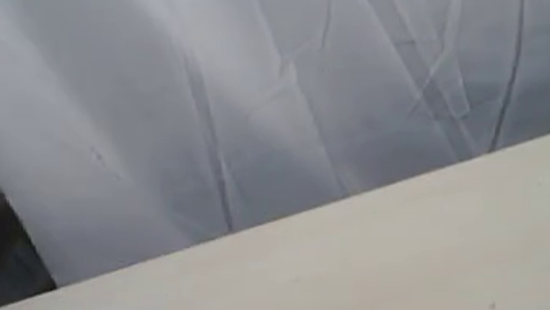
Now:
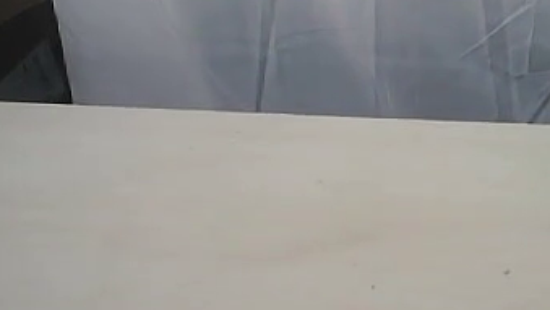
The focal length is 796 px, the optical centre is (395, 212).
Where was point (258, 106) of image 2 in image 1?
[231, 229]
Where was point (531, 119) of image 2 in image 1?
[489, 149]
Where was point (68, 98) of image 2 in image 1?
[52, 284]
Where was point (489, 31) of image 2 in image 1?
[420, 86]
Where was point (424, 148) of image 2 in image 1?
[389, 216]
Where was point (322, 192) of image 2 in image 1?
[303, 291]
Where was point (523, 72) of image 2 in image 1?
[465, 111]
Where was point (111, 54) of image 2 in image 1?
[79, 230]
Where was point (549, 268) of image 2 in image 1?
[534, 289]
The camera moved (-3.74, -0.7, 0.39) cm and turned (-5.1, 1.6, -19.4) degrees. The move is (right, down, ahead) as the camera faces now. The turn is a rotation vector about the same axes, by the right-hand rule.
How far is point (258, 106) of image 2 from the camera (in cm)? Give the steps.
In image 1: (231, 229)
Lens distortion: small
Corrected for the turn = (231, 229) rotated by (5.1, -1.6, 19.4) degrees = (223, 99)
Shift in x = 223 - 258 = -35 px
Pixels from centre = 223 - 395 = -172 px
Depth = (focal length × move right - pixels from centre × move ahead) / shift = (796 × (-3.74) - (-172) × 0.39) / (-35) = (-2977.04 - (-67.08)) / (-35) = -2909.96 / (-35) = 83.1 cm
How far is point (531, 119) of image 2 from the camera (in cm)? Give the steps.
In image 1: (489, 149)
Lens distortion: small
Corrected for the turn = (489, 149) rotated by (5.1, -1.6, 19.4) degrees = (495, 110)
Shift in x = 495 - 531 = -36 px
Pixels from centre = 495 - 395 = 100 px
Depth = (focal length × move right - pixels from centre × move ahead) / shift = (796 × (-3.74) - 100 × 0.39) / (-36) = (-2977.04 - 39) / (-36) = -3016.04 / (-36) = 83.8 cm
